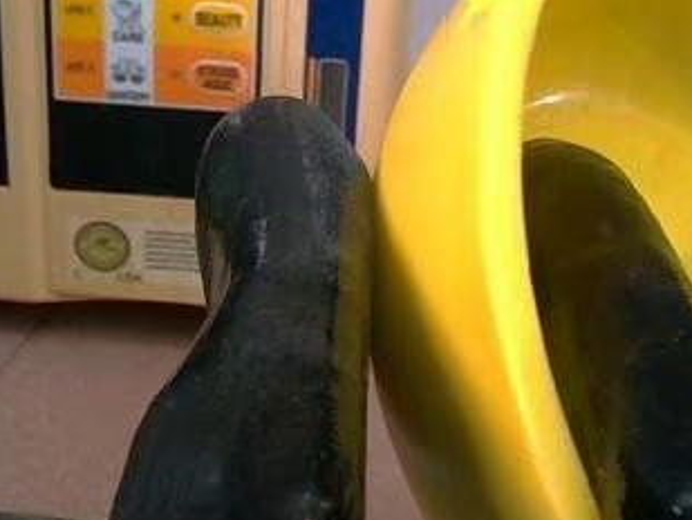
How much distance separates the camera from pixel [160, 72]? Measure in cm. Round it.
30 centimetres
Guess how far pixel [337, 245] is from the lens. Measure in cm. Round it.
7 centimetres
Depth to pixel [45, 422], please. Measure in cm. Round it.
31 centimetres
